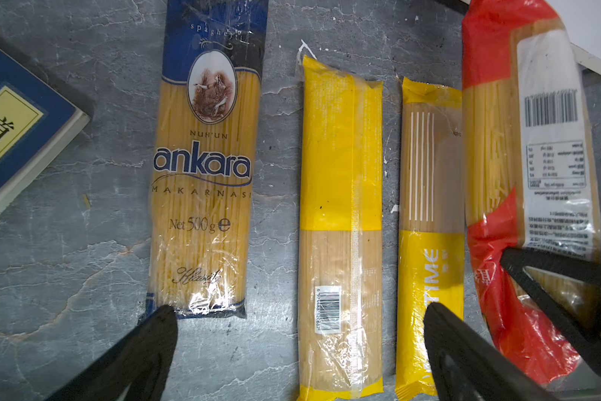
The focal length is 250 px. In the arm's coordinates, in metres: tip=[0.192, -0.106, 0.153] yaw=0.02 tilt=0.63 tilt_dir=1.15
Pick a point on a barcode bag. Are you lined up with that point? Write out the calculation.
Barcode bag: at (531, 191)
Going straight down, the gripper lands at: (251, 254)
Error right in the image ≈ 0.186 m
Error up in the image ≈ 0.048 m
Image right, in the arm's axes = (cos(yaw), sin(yaw)) = (cos(0.02), sin(0.02)) = (1.000, 0.020)
Image up, in the arm's axes = (-sin(yaw), cos(yaw)) = (-0.020, 1.000)
Move = error right × image right + error up × image up = 0.186 × (1.000, 0.020) + 0.048 × (-0.020, 1.000) = (0.185, 0.052) m
New position = tip + move = (0.192, -0.106) + (0.185, 0.052) = (0.377, -0.054) m
Distance to move = √(0.185² + 0.052²) = 0.192 m
Lined up (within 0.02 m)? 0.192 ≥ 0.02, so no
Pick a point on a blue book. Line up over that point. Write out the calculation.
Blue book: at (10, 124)
Going straight down, the gripper lands at: (251, 254)
Error right in the image ≈ -0.166 m
Error up in the image ≈ 0.093 m
Image right, in the arm's axes = (cos(yaw), sin(yaw)) = (cos(0.02), sin(0.02)) = (1.000, 0.020)
Image up, in the arm's axes = (-sin(yaw), cos(yaw)) = (-0.020, 1.000)
Move = error right × image right + error up × image up = -0.166 × (1.000, 0.020) + 0.093 × (-0.020, 1.000) = (-0.168, 0.090) m
New position = tip + move = (0.192, -0.106) + (-0.168, 0.090) = (0.024, -0.016) m
Distance to move = √((-0.168)² + 0.090²) = 0.191 m
Lined up before moving (within 0.02 m)? 0.191 ≥ 0.02, so no
